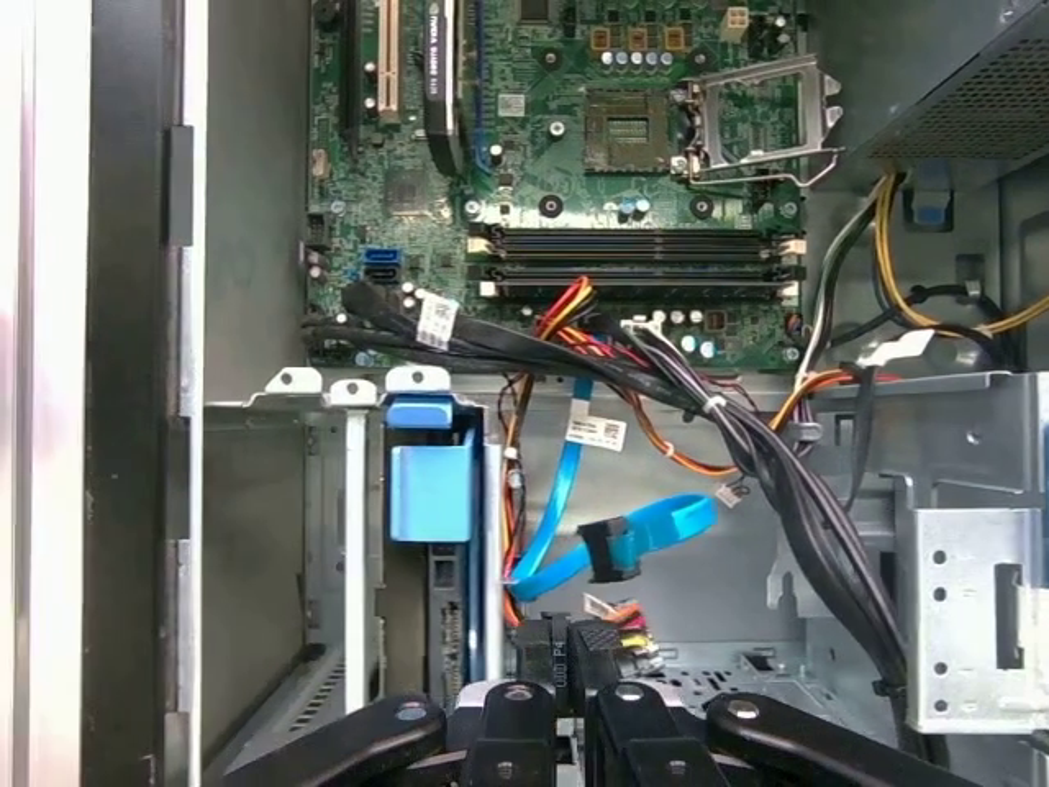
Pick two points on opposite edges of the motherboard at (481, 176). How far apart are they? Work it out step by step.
Physical span ≈ 24.0 cm
Edge pixels: (309, 171), (799, 186)
Apparent span = √((799 - 309)² + (186 - 171)²) = 490 px
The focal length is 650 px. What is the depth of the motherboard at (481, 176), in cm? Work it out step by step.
Distance = focal length × physical span / apparent span = 650 × 24.0 / 490 = 31.8 cm
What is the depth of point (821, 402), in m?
0.291
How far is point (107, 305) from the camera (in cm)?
16.1
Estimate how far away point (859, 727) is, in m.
0.262
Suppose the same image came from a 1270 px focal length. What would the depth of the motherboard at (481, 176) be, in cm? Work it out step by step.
Distance = focal length × physical span / apparent span = 1270 × 24.0 / 490 = 62.2 cm
